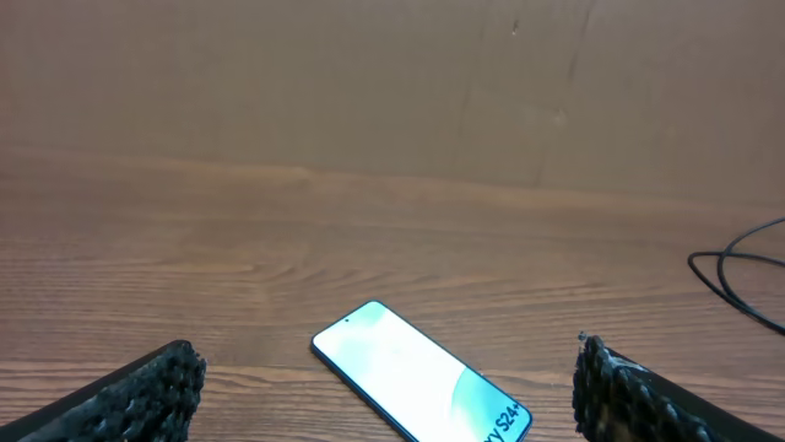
**Question:** State the lateral offset of the phone near (443, 405) with respect to the gripper tips.
**Answer:** I'd say 3.5 centimeters right.

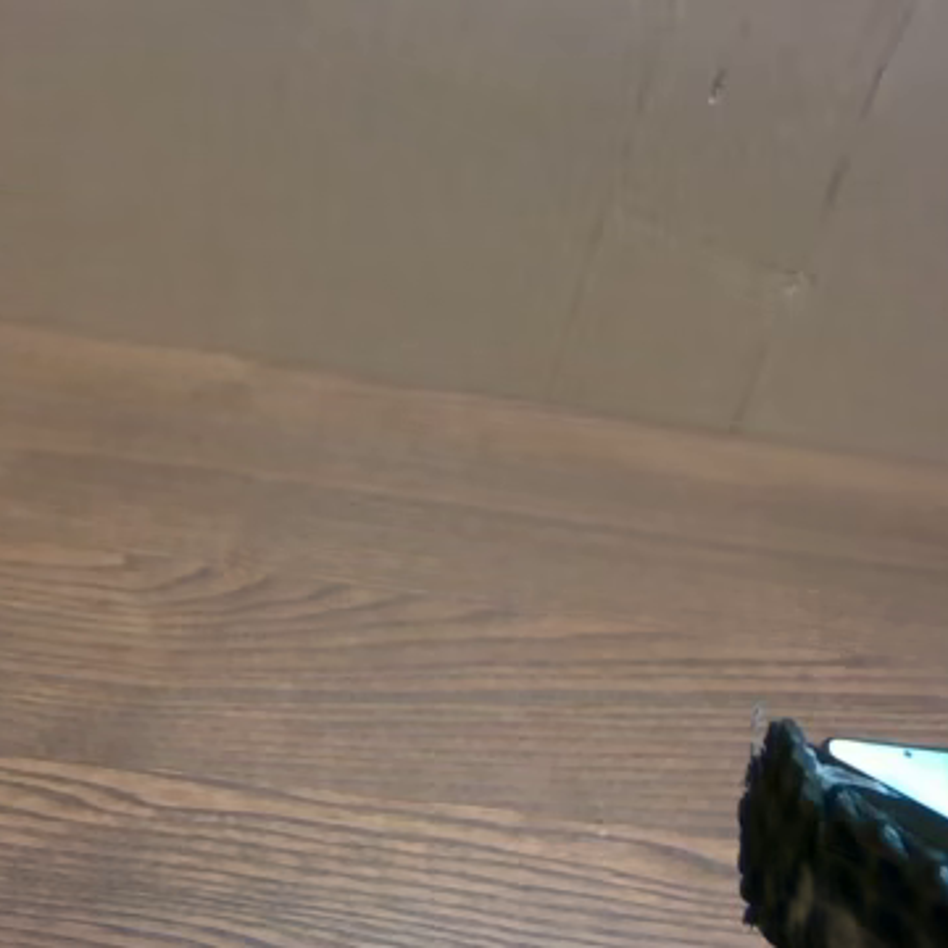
**Question:** State the lateral offset of the phone near (944, 778) with respect to the gripper tips.
**Answer:** I'd say 24.3 centimeters right.

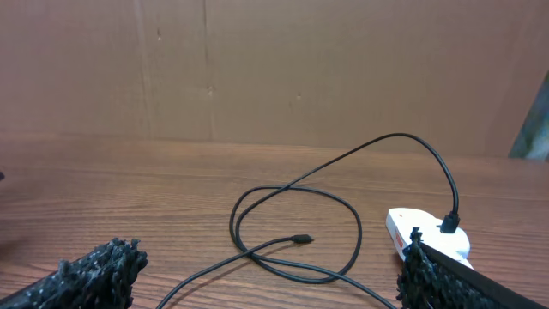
**Question:** State the lateral offset of the small black connector near (450, 221) with respect to the gripper tips.
**Answer:** I'd say 18.6 centimeters right.

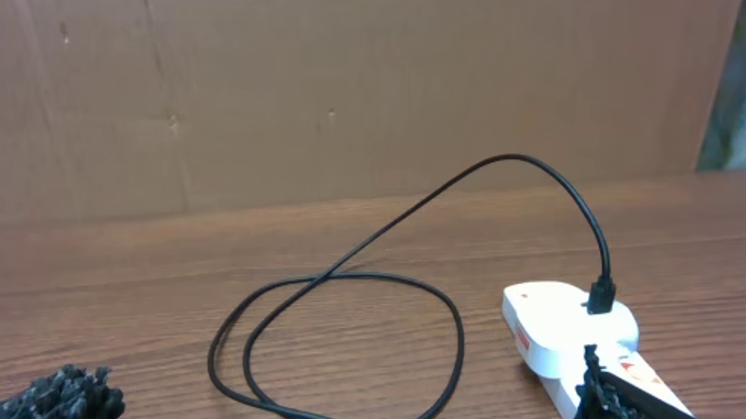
**Question:** State the lateral offset of the small black connector near (602, 287) with respect to the gripper tips.
**Answer:** I'd say 15.6 centimeters right.

